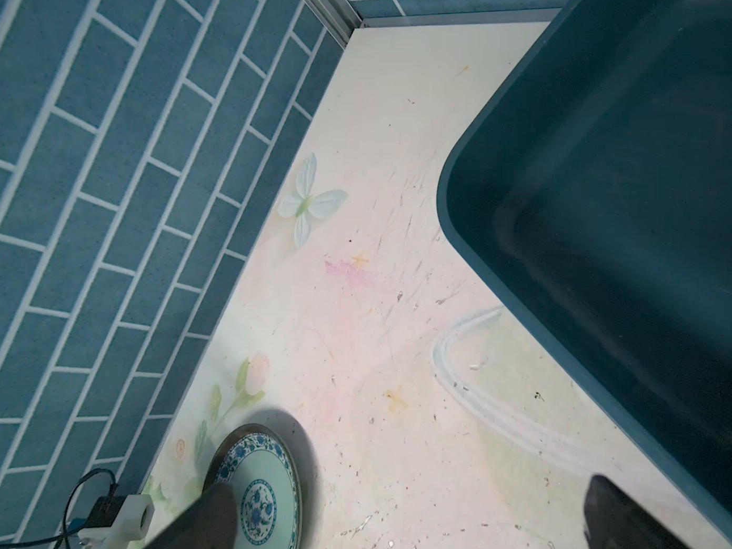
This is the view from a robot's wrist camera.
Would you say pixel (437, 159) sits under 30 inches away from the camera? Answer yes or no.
Yes
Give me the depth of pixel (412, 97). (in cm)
38.3 centimeters
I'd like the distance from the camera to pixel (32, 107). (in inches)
14.2 inches
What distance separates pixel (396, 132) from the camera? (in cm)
38.4 centimeters
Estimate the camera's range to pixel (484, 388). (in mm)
252 millimeters
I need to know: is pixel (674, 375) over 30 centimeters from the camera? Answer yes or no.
No
